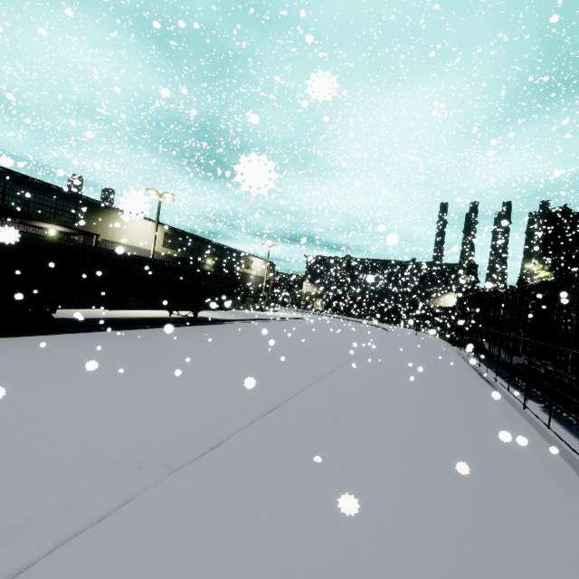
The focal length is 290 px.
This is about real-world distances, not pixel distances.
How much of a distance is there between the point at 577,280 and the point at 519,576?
834 centimetres

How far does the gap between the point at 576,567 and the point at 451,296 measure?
75.7m

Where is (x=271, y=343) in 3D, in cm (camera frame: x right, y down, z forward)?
(-49, 148, 797)

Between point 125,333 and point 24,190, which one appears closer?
point 125,333

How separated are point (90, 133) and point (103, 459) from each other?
7114 mm

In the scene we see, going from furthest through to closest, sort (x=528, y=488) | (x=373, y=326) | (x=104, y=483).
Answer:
(x=373, y=326) → (x=528, y=488) → (x=104, y=483)

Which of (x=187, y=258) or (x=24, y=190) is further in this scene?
(x=187, y=258)

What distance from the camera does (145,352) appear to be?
10.9 metres

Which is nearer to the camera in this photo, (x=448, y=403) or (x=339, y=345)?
(x=448, y=403)

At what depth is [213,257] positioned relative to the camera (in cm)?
3456

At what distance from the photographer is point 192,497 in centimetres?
341

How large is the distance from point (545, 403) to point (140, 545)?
12599mm

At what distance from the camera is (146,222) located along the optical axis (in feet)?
84.4

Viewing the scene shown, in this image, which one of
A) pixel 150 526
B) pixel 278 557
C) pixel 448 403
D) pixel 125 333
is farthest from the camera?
pixel 125 333

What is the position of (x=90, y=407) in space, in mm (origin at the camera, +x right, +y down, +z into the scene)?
(-4072, 2410, 5910)

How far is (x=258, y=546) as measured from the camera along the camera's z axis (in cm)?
285

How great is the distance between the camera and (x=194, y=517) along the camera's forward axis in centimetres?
312

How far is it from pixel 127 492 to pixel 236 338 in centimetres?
1339

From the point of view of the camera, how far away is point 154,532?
9.39 feet

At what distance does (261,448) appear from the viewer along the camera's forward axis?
466 cm

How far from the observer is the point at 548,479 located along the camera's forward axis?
4.88 m

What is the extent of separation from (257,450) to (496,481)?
3.81 metres

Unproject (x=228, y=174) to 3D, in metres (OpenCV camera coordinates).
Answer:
(-1.31, -2.48, 6.22)
